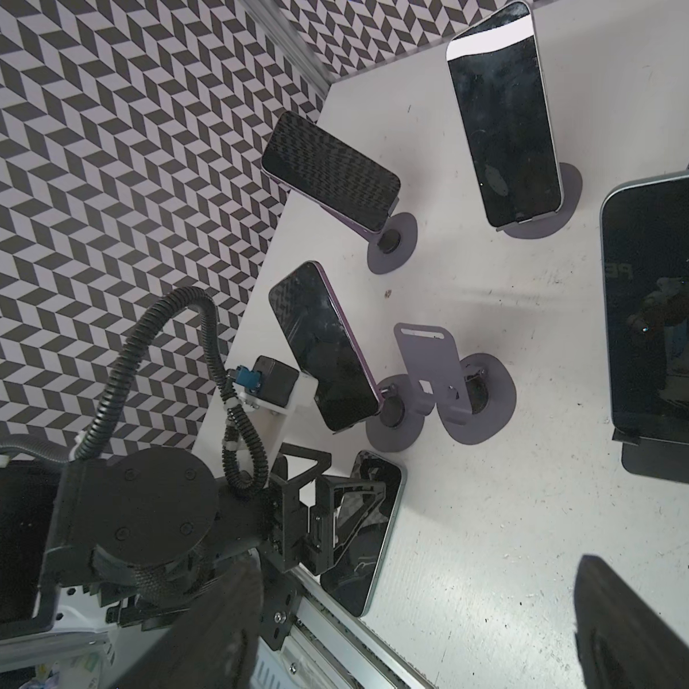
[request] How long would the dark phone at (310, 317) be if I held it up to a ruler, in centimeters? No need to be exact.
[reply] Around 15 cm.
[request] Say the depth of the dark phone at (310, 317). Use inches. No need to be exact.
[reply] Around 14 in.
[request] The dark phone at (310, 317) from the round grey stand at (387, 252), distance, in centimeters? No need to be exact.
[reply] Around 18 cm.
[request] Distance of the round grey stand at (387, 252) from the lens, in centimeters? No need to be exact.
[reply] Around 50 cm.
